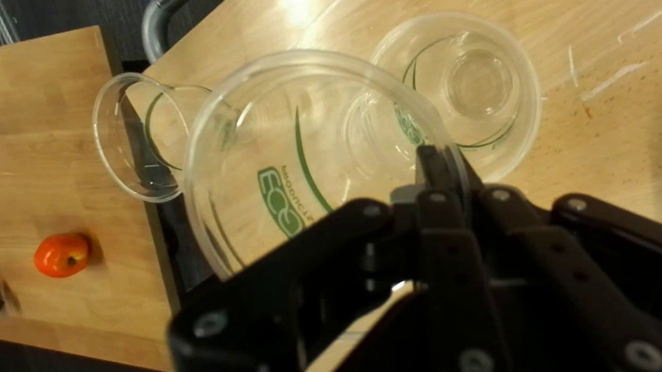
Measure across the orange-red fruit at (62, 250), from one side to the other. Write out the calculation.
Real size ≈ 7.3 cm
Edges: (61, 233), (65, 277)
Apparent size = √((65 − 61)² + (277 − 233)²) = 44 px
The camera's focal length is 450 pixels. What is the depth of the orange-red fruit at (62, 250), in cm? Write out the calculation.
Distance from the camera = focal length × real size ÷ apparent size = 450 × 7.3 ÷ 44 = 74.7 cm
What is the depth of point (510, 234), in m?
0.10
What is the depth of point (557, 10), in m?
0.30
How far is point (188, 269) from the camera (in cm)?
176.5
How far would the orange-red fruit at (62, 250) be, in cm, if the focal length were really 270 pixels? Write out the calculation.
Distance from the camera = focal length × real size ÷ apparent size = 270 × 7.3 ÷ 44 = 44.8 cm
